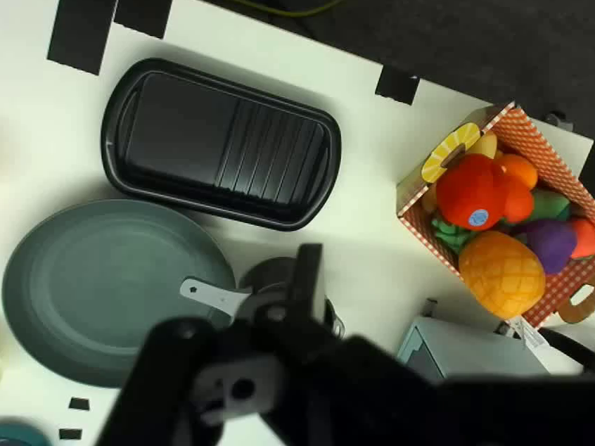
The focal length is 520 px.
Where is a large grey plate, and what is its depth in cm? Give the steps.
Position in the image: (103, 262)
Edge pixels: (18, 339), (206, 233)
Size in the image = √((206 - 18)² + (339 - 233)²) = 216 px
Actual size ≈ 24.2 cm
Distance from the camera = focal length · actual size / size in the image = 520 · 24.2 / 216 = 58.3 cm
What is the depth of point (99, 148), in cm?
57.1
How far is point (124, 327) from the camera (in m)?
0.648
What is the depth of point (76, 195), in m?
0.583
